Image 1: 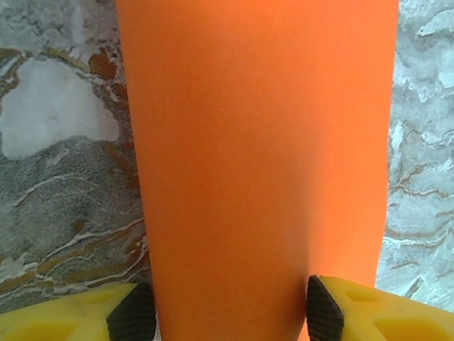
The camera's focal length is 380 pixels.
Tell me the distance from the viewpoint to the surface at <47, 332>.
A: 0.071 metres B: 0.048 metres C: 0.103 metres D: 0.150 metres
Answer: A
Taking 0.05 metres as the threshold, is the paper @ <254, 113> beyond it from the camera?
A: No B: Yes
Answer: B
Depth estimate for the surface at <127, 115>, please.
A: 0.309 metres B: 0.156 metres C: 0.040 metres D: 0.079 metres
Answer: D
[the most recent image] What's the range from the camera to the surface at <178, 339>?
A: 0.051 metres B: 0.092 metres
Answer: B
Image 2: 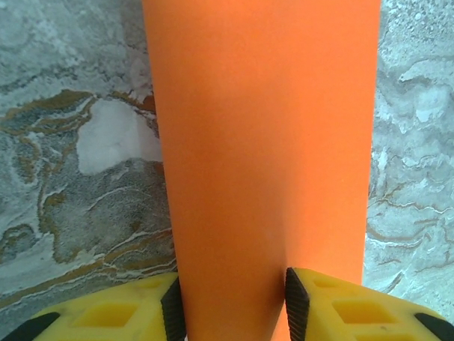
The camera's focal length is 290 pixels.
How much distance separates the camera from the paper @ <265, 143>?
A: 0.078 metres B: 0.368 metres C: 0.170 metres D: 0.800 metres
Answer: A
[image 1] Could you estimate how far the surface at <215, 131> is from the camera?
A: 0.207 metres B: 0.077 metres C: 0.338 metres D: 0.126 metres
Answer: B
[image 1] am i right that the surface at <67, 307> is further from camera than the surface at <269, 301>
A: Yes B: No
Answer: B
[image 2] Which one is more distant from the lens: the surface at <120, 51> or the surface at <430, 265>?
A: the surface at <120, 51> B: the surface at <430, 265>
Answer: B
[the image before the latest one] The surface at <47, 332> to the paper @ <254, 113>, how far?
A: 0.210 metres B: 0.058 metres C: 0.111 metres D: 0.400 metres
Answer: B
